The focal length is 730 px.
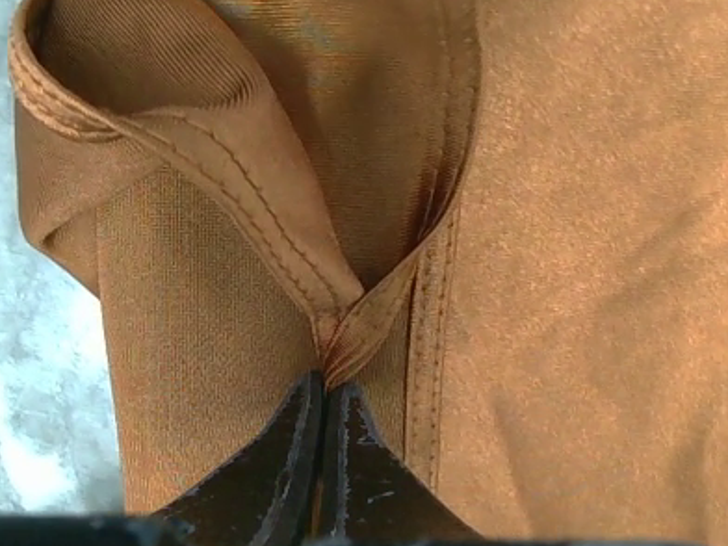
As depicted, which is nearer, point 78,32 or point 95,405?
point 78,32

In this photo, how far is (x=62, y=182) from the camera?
13.4 centimetres

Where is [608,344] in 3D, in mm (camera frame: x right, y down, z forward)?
(53, 16, 158)

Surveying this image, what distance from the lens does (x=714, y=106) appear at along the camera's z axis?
0.470 feet

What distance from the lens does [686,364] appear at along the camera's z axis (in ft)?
0.52

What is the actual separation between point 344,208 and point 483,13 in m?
0.04

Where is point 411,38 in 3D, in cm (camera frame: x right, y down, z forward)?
(0.9, -4.4, 13.9)

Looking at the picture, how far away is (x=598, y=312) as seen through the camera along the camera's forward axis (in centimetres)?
15.5

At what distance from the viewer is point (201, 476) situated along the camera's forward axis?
0.511 feet

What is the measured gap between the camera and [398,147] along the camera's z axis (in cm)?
14.3

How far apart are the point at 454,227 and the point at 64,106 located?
0.08 metres

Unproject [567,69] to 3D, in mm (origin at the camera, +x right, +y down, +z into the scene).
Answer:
(39, -39, 140)

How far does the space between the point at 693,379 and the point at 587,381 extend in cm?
2.4

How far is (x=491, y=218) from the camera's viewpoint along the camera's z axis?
0.15 metres

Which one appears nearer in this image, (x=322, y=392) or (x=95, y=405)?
(x=322, y=392)

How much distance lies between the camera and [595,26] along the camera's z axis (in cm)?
13.8

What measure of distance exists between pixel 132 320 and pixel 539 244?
8.4 centimetres

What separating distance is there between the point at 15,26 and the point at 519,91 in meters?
0.09

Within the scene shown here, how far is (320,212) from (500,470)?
2.95 inches

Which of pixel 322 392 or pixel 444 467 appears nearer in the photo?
pixel 322 392

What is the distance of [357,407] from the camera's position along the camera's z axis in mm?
121
